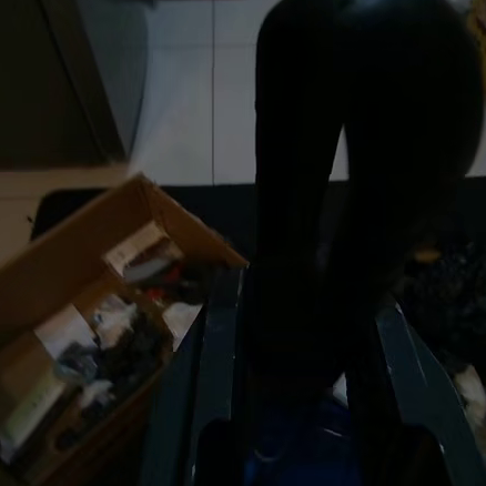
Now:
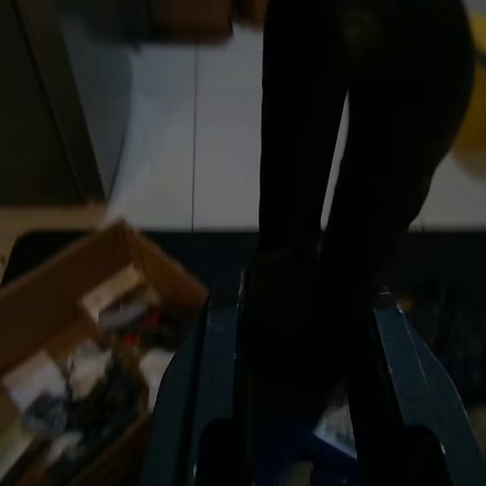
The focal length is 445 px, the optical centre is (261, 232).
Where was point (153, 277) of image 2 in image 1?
[175, 232]
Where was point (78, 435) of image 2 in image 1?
[107, 383]
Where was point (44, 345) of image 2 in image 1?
[72, 300]
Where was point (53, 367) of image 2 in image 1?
[81, 320]
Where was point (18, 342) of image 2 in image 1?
[47, 296]
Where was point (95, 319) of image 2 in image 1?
[120, 273]
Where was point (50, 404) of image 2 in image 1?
[80, 354]
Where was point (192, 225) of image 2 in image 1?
[213, 179]
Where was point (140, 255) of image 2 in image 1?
[160, 211]
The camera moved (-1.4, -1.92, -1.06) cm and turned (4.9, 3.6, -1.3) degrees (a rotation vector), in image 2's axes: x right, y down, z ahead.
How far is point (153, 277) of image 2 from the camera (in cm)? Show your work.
Match in image 1: (175, 232)
Lens distortion: small
With the camera's turn undone = (175, 232) rotated by (-4.9, -3.6, 1.3) degrees = (145, 268)
Shift in y = 268 - 277 = -9 px, too small to triangulate
Depth ≈ 86.2 cm
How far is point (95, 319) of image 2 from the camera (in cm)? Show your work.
Match in image 1: (120, 273)
Lens distortion: small
With the camera's turn undone = (120, 273) rotated by (-4.9, -3.6, 1.3) degrees = (85, 310)
Shift in x = 85 - 95 = -10 px
Pixels from centre = 85 - 261 = -176 px
Depth = (focal length * move right - pixels from centre * move ahead) / shift = (445 * (-1.4) - (-176) * (-1.06)) / (-10) = (-623 - 186.56) / (-10) = -809.56 / (-10) = 81.0 cm
